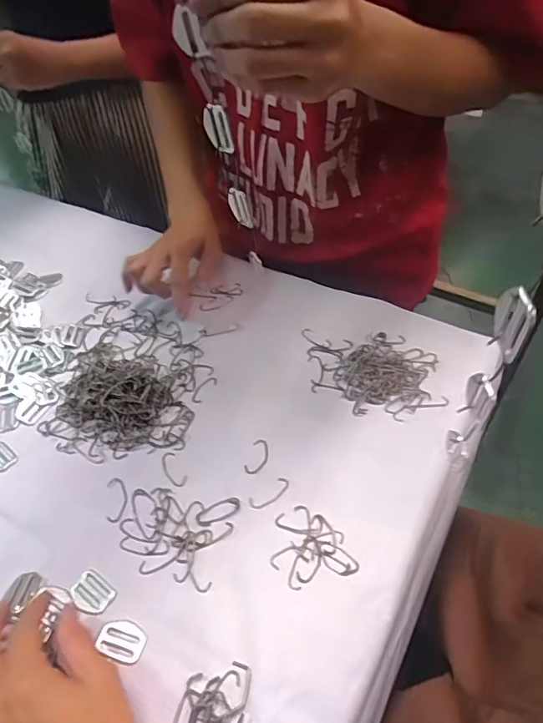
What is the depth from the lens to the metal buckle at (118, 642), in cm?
34.1
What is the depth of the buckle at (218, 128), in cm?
34.1
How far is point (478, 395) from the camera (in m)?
0.242
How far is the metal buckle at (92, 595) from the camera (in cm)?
36.3
